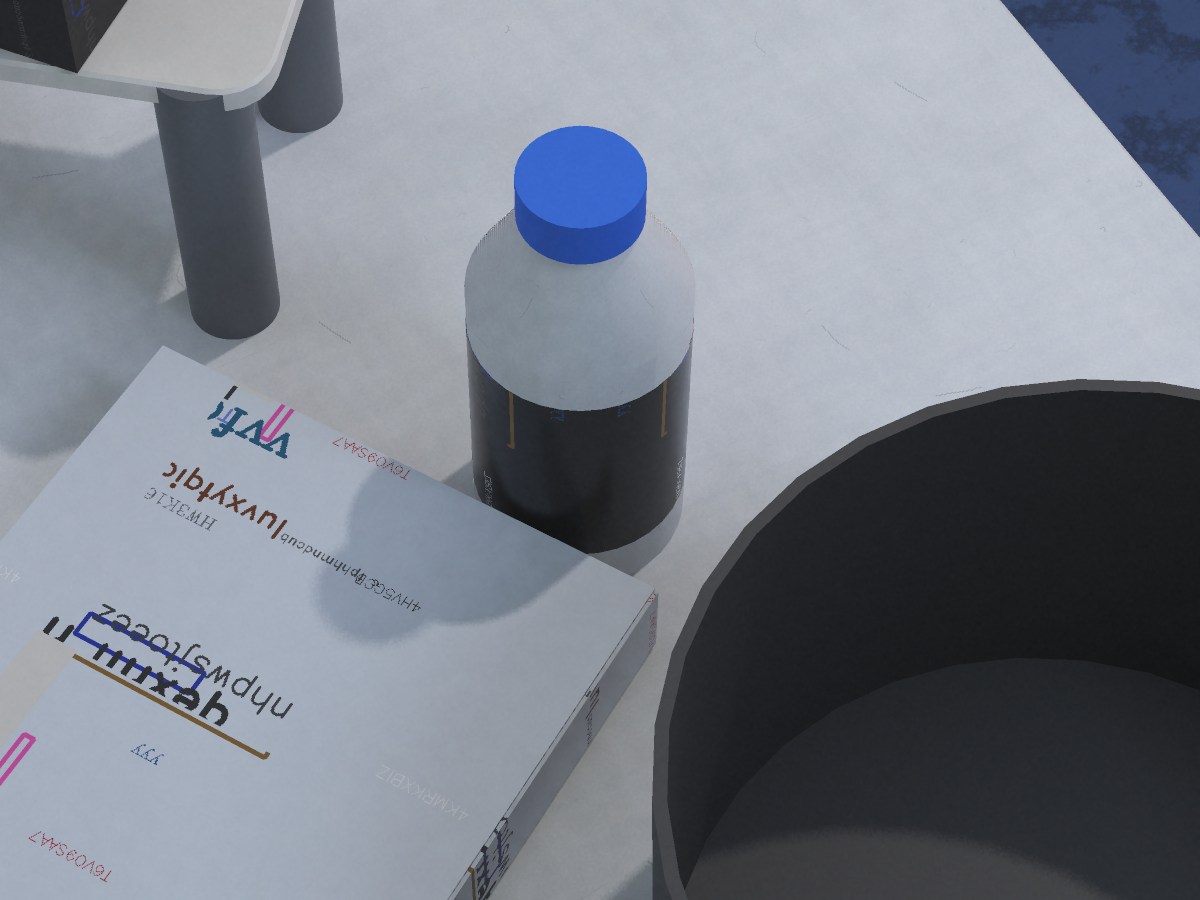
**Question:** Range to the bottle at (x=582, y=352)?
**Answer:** 66.4 centimetres

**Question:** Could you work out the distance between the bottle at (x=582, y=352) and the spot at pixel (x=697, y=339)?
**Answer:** 12.7 centimetres

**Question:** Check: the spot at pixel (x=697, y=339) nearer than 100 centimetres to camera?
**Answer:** yes

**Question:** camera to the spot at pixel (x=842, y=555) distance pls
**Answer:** 65.6 centimetres

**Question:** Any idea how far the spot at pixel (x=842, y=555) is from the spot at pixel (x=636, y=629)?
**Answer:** 7.1 centimetres

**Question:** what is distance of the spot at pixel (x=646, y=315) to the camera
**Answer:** 66.6 centimetres

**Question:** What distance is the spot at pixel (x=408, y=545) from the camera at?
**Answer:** 71.6 centimetres

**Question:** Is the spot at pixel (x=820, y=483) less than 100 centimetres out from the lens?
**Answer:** yes

